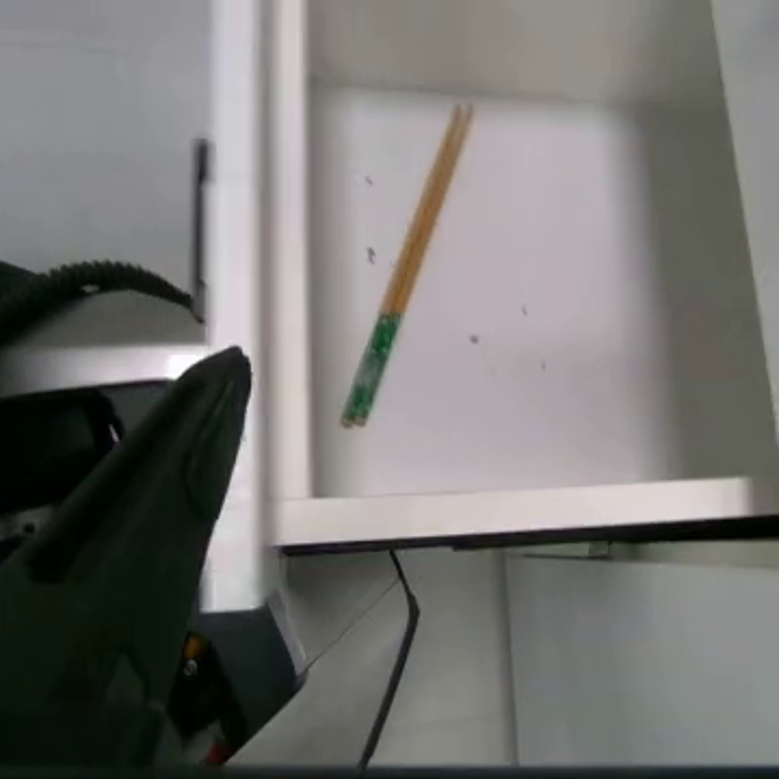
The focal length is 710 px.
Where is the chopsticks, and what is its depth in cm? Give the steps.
Pixel: (407, 273)
Endpoints: (351, 426), (465, 104)
Size in the image = √((465 − 351)² + (426 − 104)²) = 342 px
Physical size ≈ 22.7 cm
Distance from the camera = focal length × physical size / size in the image = 710 × 22.7 / 342 = 47.1 cm
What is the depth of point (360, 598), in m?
0.538
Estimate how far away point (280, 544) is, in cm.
28.1
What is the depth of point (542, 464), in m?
0.440
